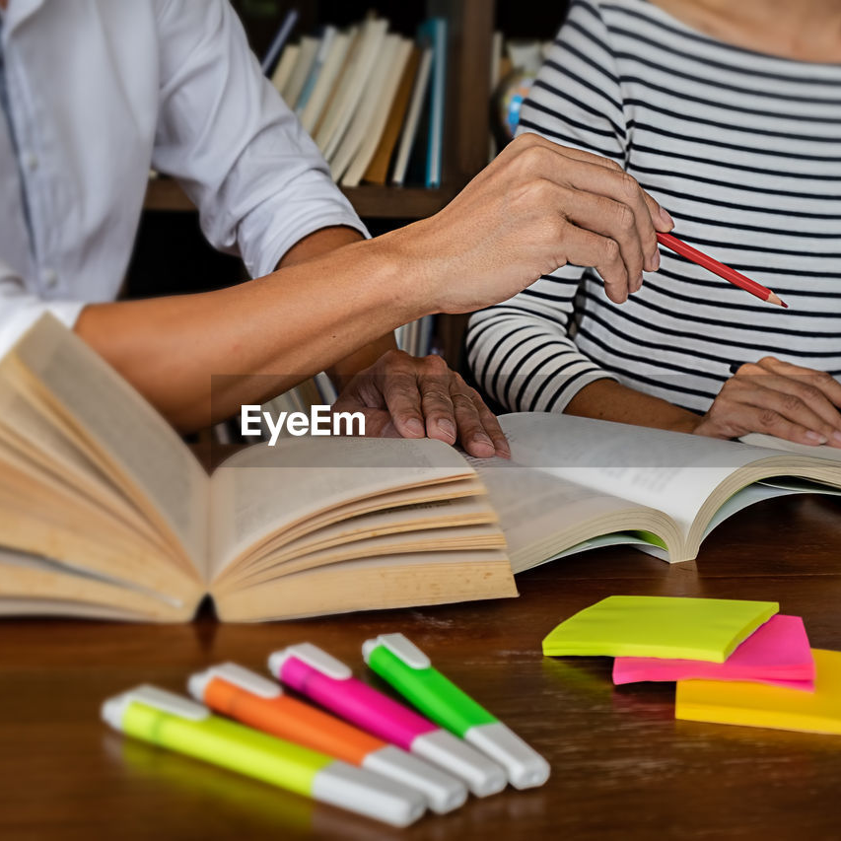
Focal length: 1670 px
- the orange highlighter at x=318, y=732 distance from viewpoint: 59cm
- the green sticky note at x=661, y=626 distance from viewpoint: 69cm
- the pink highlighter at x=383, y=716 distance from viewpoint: 60cm
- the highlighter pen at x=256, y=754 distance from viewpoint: 58cm
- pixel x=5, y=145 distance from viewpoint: 100cm
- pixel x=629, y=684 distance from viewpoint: 67cm
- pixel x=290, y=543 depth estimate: 70cm
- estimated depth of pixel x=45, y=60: 101cm
